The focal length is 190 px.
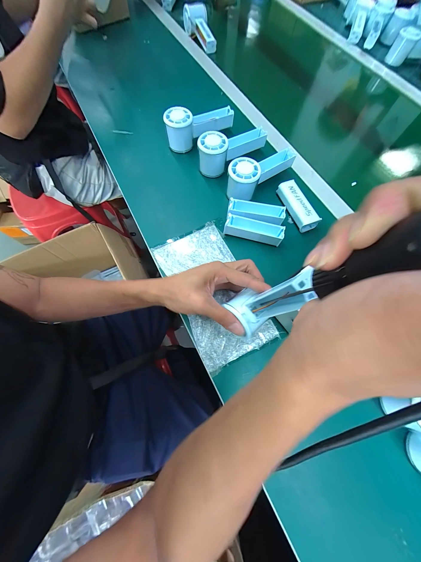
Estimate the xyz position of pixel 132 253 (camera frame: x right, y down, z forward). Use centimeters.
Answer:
(-32.3, -11.3, 79.9)

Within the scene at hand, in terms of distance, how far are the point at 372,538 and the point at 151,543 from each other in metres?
0.263

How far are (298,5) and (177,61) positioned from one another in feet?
1.787

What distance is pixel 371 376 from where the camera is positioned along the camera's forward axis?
0.071 m

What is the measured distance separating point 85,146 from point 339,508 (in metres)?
0.958

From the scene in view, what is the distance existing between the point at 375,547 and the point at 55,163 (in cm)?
96.4

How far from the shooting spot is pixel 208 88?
573 mm

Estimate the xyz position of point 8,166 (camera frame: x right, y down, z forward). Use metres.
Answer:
(-0.591, -0.333, 0.564)

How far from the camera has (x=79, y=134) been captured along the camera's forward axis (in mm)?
580

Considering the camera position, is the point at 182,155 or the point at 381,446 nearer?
the point at 381,446

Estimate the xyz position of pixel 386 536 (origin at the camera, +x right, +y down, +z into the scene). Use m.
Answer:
(0.207, 0.300, 0.227)

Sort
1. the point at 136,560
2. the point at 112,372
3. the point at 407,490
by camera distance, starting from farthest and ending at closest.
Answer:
1. the point at 112,372
2. the point at 407,490
3. the point at 136,560

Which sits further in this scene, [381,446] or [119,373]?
[119,373]

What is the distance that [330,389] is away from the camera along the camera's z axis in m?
0.091

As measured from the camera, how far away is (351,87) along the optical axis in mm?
1063

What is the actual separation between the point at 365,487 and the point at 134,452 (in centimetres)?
36.3

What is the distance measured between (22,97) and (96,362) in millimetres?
555

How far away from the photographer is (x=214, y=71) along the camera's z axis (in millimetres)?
564

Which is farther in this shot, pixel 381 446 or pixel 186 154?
pixel 186 154

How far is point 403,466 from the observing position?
0.255m

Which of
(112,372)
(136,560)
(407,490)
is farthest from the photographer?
(112,372)

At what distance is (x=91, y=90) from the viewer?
18.90 inches

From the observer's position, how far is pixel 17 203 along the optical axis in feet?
2.315
